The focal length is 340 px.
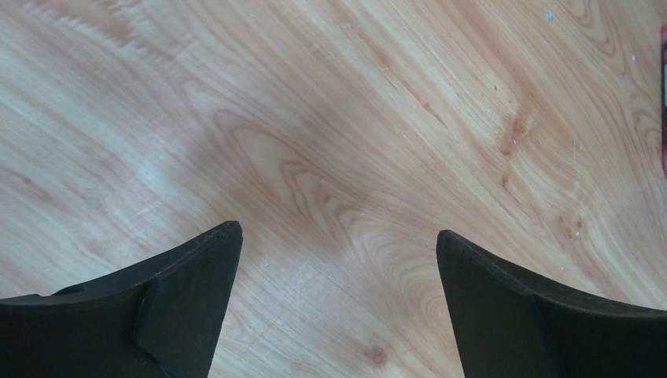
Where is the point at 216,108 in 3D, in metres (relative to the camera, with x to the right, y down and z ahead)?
(-0.062, -0.042, 0.170)

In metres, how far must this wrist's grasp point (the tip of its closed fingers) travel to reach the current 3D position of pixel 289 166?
0.054

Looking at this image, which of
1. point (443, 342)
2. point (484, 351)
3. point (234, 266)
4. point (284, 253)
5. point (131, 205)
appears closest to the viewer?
point (484, 351)

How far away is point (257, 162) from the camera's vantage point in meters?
0.179

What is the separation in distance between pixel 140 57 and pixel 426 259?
19.2cm

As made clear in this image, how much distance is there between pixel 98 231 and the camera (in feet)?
0.530

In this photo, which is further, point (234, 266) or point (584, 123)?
point (584, 123)

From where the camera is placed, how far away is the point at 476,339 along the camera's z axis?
4.11 inches

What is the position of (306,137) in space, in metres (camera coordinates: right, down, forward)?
(-0.018, -0.030, 0.185)

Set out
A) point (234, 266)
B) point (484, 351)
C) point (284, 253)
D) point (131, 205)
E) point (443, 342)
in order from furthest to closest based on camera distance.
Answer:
point (443, 342), point (284, 253), point (131, 205), point (234, 266), point (484, 351)

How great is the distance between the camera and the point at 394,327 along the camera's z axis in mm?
215

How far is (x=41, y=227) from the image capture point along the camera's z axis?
0.155 m

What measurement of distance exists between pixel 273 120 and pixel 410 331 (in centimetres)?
15.5

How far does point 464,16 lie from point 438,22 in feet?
0.060

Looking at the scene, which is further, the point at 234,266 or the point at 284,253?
the point at 284,253

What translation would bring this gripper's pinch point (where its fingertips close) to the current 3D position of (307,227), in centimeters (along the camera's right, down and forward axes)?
(-1.7, 0.1, 4.2)

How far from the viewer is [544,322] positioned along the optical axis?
7.0 cm

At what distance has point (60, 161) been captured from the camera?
6.06 inches

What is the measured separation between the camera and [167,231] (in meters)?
0.170

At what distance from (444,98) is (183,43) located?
0.147 m

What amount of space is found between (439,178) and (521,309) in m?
0.138

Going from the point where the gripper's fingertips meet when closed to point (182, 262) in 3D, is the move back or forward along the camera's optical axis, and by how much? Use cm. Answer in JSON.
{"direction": "back", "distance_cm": 5.2}

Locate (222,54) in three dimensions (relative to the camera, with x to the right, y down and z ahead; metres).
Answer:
(-0.058, -0.069, 0.168)

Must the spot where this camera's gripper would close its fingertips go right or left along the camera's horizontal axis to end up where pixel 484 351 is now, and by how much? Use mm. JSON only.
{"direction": "right", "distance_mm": 43}

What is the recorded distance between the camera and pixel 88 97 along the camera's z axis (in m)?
0.154

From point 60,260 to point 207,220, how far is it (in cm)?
6.8

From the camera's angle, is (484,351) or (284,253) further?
(284,253)
